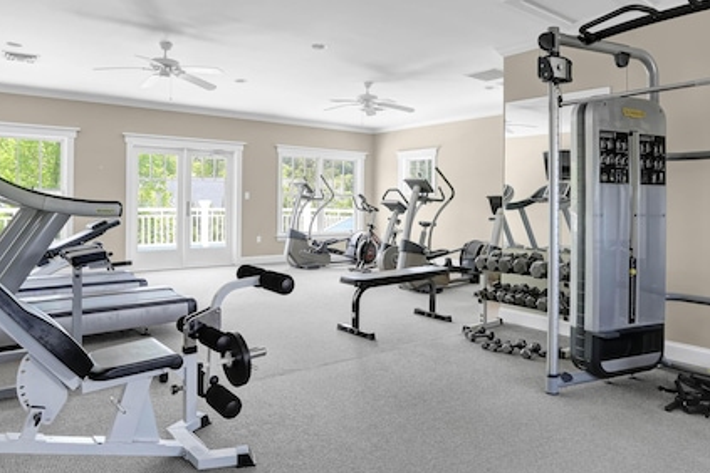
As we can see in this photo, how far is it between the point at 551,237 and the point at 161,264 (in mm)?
6518

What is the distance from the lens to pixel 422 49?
16.1 feet

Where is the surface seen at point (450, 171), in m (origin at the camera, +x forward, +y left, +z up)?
(8.69, -1.62, 1.11)

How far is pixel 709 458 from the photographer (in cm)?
235

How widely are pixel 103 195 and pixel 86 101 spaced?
1.33 meters

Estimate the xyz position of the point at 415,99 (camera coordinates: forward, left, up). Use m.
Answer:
(7.27, -0.87, 1.96)

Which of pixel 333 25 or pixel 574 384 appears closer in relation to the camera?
pixel 574 384

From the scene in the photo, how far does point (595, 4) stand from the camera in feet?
12.2

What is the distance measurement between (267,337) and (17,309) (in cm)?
262

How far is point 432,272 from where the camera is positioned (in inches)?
180

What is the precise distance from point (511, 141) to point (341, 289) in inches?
108

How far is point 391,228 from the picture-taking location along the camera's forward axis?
7.06m

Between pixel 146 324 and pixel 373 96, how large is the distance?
3.91m

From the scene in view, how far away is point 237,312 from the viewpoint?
5.10 m

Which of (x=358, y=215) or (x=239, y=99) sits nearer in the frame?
(x=239, y=99)

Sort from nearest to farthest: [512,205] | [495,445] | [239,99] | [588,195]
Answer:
[495,445] < [588,195] < [512,205] < [239,99]

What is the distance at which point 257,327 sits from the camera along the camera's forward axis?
4.56 m

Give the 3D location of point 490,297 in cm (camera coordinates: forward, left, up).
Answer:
(435, -113, -50)

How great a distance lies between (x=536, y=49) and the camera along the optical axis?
15.2 feet

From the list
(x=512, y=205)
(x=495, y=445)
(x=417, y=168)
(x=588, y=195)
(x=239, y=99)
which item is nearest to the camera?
(x=495, y=445)

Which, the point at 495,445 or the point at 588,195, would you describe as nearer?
the point at 495,445

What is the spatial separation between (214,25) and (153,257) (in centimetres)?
462

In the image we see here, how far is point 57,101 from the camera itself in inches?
277
